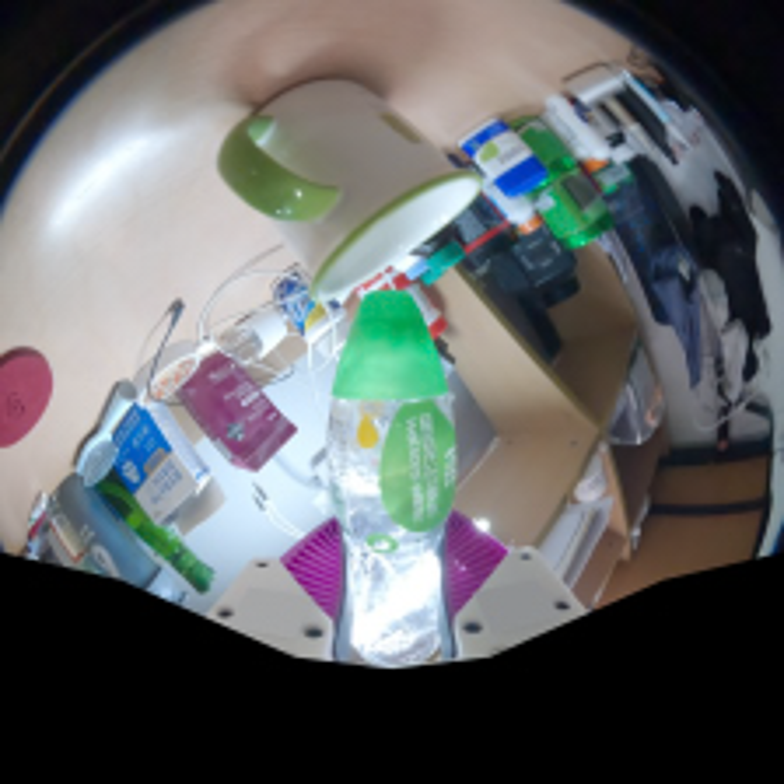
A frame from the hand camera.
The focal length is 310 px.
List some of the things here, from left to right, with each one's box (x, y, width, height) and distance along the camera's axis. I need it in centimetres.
blue white package: [112, 406, 98, 119], 27.2 cm
maroon box: [178, 354, 120, 118], 37.0 cm
white cable: [266, 500, 38, 39], 55.9 cm
blue white package: [273, 273, 42, 63], 32.1 cm
blue white container: [458, 119, 92, 81], 22.6 cm
green plastic bottle: [532, 168, 80, 80], 25.9 cm

